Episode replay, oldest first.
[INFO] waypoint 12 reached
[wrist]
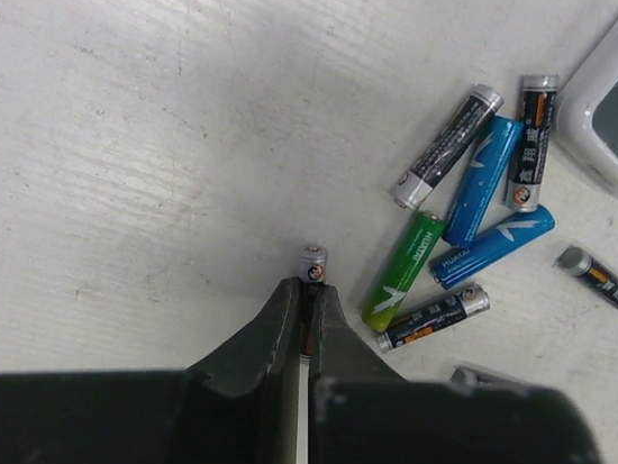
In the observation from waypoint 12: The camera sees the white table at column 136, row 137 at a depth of 130 millimeters.
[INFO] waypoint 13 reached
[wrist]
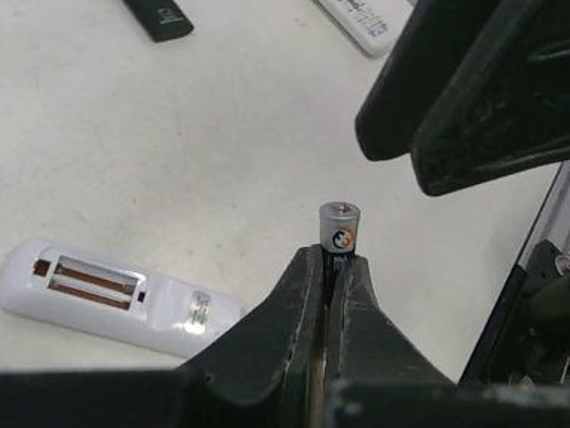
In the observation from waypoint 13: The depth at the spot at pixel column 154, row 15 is 483 millimeters.
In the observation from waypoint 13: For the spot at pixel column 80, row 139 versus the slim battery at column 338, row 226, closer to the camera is the slim battery at column 338, row 226.
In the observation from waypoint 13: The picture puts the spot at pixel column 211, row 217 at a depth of 429 millimeters.
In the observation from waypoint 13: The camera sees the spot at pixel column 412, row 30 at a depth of 156 millimeters.
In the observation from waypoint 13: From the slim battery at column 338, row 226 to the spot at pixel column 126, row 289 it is 245 millimeters.
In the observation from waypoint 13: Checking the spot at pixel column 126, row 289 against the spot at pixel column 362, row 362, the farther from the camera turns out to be the spot at pixel column 126, row 289.
